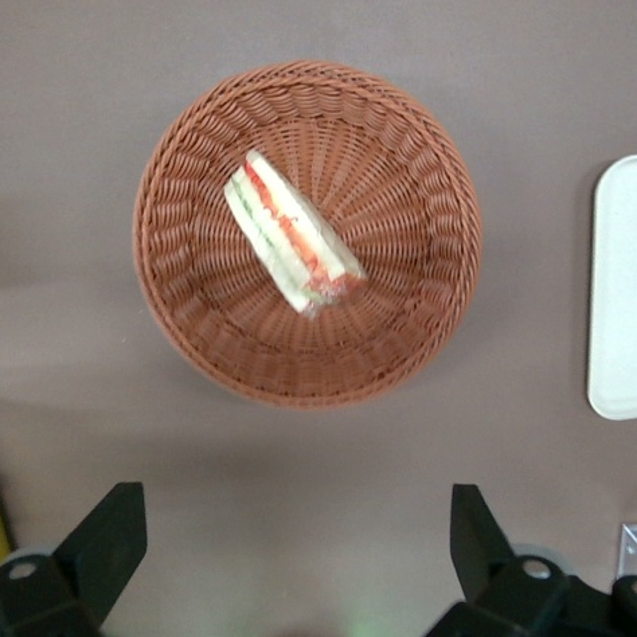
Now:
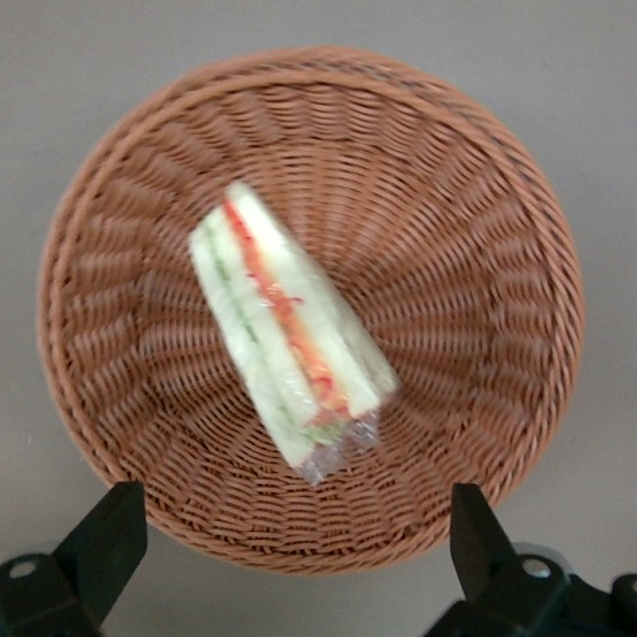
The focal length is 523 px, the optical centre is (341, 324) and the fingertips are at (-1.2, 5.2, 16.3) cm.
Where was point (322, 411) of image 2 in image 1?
[313, 278]
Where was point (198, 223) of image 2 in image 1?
[228, 179]
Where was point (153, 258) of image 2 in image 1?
[200, 206]
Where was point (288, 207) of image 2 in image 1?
[285, 164]
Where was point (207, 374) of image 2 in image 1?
[241, 282]
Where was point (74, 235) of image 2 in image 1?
[153, 192]
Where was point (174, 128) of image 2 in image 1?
[210, 119]
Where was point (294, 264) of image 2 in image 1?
[292, 198]
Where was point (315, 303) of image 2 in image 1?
[305, 219]
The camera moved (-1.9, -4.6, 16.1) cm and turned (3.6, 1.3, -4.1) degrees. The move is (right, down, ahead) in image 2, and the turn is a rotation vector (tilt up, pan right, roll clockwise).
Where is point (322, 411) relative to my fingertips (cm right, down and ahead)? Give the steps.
Same point in image 1: (313, 278)
Lens distortion: small
With the camera's turn undone = (313, 278) rotated by (-3.6, -1.3, 4.1) degrees = (303, 309)
Disparity in y = 309 − 411 = -102 px
Pixels from centre = 309 − 324 = -15 px
Depth = (focal length × move down − pixels from centre × move ahead) / disparity = (523 × (-4.6) − (-15) × 16.1) / (-102) = (-2405.8 − (-241.5)) / (-102) = -2164.3 / (-102) = 21.2 cm
Right of the camera = (x − centre x) × depth / focal length = (322 − 341) × 21.2 / 523 = -0.8 cm
Down from the camera = (y − centre y) × depth / focal length = (411 − 324) × 21.2 / 523 = 3.5 cm
Offset = (right, down, depth) − fingertips = (-0.8, 3.5, 21.2) − (-1.2, 5.2, 16.3) = (0.4, -1.7, 4.9) cm
Between the fingers? no
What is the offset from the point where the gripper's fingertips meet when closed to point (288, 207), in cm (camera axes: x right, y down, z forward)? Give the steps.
Same point in image 1: (285, 164)
Lens distortion: small, but there's too little parallax to triangulate reliably
Depth by eye ≈ 30.3 cm
Right of the camera = (x − centre x) × depth / focal length = (288 − 341) × 30.3 / 523 = -3.1 cm
Down from the camera = (y − centre y) × depth / focal length = (207 − 324) × 30.3 / 523 = -6.8 cm
Offset = (right, down, depth) − fingertips = (-3.1, -6.8, 30.3) − (-1.2, 5.2, 16.3) = (-1.9, -12.0, 14.0) cm
Between the fingers? no
